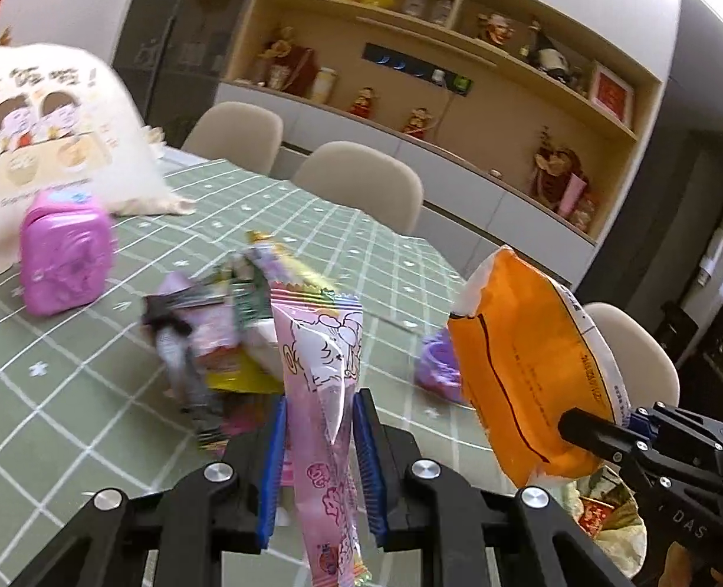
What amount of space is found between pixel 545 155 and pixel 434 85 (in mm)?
553

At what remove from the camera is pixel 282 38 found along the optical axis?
4.549 feet

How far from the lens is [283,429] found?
0.333 feet

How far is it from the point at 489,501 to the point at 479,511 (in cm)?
1.1

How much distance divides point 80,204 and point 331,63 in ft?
5.114

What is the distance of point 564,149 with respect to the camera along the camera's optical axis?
1.313 meters

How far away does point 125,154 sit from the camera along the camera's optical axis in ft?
1.187

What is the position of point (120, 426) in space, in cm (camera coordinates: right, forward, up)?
(-14.6, 17.5, -8.1)

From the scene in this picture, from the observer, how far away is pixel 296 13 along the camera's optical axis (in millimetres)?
1340

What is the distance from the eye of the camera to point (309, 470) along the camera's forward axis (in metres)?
0.105

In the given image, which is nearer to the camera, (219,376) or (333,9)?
(219,376)

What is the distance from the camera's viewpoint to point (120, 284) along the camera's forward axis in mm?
279

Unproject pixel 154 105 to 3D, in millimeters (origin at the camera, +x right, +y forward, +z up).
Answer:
(-993, 1420, 971)

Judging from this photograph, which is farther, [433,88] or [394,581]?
[433,88]

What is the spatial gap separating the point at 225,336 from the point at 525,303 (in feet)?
0.594

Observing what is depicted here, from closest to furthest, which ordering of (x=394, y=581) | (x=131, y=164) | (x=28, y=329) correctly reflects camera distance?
(x=394, y=581)
(x=28, y=329)
(x=131, y=164)

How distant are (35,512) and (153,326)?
0.450 feet

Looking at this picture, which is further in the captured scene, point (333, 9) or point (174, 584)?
point (333, 9)

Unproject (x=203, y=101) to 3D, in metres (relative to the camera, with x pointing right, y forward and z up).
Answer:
(-0.685, 1.370, 0.893)

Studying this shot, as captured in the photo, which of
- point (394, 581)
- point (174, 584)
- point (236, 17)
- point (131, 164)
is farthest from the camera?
point (236, 17)

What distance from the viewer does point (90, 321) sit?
228 millimetres

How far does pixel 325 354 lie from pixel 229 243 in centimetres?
35.2

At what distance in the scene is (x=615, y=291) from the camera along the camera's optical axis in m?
2.533
